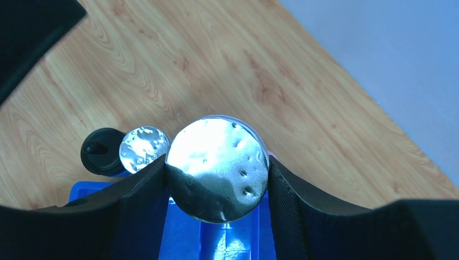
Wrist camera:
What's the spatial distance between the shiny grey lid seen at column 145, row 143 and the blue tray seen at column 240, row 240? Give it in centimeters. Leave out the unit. 23.1
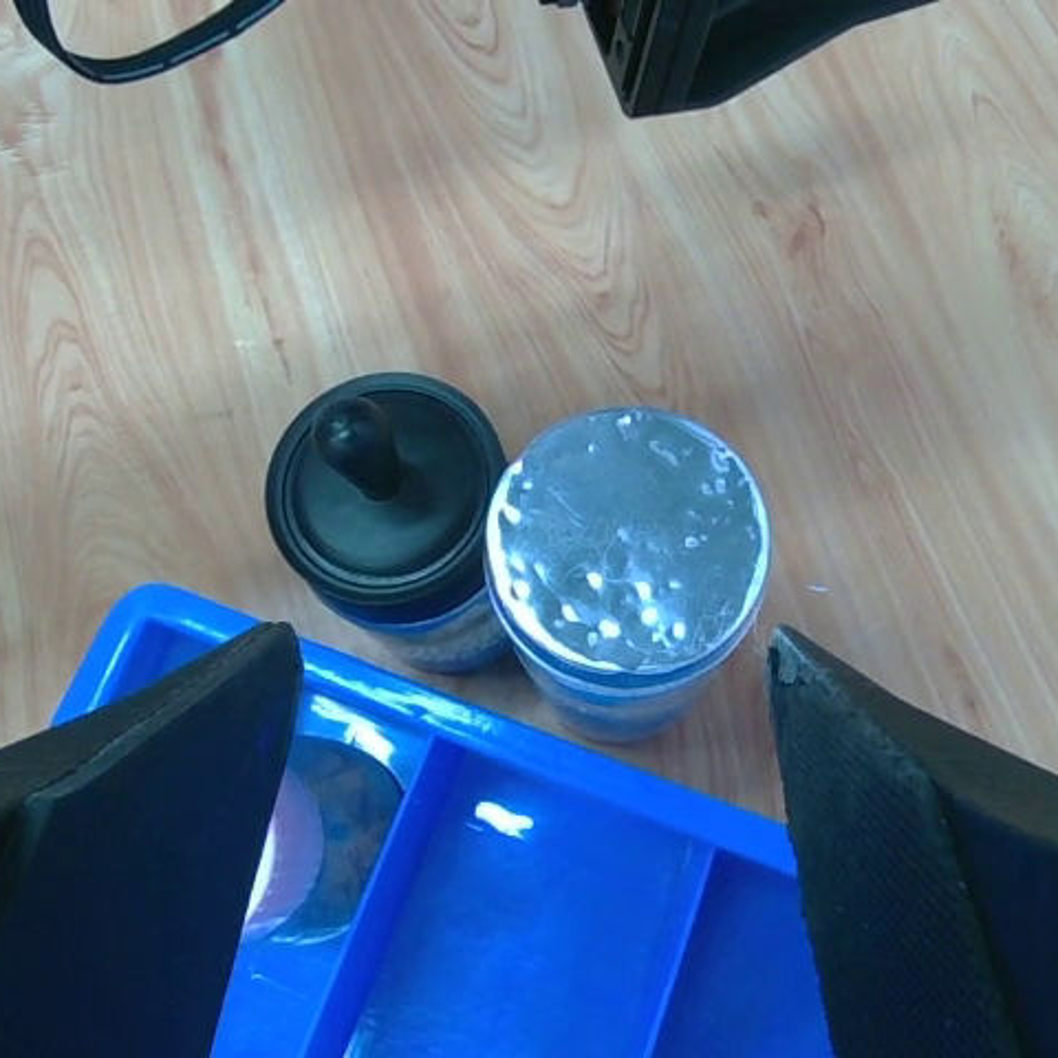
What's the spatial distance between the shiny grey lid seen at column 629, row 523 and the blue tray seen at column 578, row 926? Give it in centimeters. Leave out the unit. 17.3
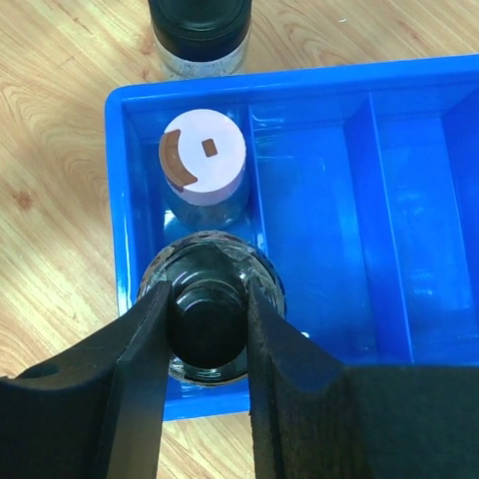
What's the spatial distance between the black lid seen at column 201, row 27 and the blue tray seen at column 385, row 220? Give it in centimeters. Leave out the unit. 16.8
